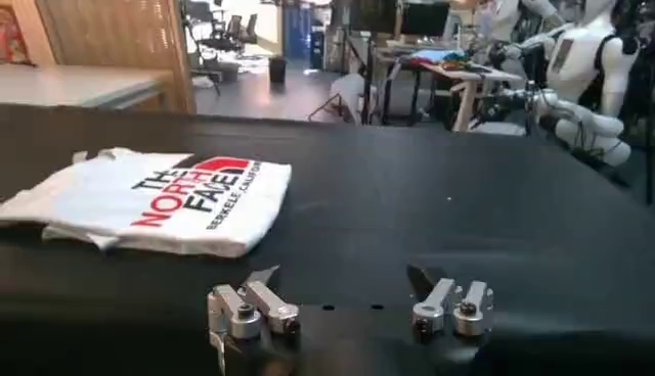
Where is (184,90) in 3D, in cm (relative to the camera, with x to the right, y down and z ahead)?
(-56.0, -39.3, 127.4)

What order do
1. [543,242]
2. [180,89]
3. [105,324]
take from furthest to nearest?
1. [180,89]
2. [543,242]
3. [105,324]

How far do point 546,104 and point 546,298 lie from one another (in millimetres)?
1535

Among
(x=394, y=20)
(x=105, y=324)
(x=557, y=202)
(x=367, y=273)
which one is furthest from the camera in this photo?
(x=394, y=20)

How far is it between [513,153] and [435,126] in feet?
10.763

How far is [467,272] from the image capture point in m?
0.366

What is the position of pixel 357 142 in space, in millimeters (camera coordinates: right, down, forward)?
(57, -105, 702)

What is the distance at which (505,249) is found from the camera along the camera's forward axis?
408mm

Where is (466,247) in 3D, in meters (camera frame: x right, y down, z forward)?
(0.166, 0.068, 0.408)

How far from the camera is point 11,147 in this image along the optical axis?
0.585 meters

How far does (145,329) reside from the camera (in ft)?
0.920

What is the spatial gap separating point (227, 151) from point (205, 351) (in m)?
0.408

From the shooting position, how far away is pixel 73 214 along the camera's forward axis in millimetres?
368

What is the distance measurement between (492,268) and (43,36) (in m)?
1.905

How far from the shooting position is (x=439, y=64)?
188.2cm

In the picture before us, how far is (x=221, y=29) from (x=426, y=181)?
20.686 ft

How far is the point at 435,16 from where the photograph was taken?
4095mm

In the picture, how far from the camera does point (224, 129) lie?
0.731 m

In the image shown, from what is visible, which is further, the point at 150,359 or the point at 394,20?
the point at 394,20

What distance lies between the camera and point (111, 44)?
1.467 m

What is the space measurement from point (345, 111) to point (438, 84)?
1.359 m

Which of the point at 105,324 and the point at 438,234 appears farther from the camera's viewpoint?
the point at 438,234

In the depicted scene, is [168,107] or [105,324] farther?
[168,107]
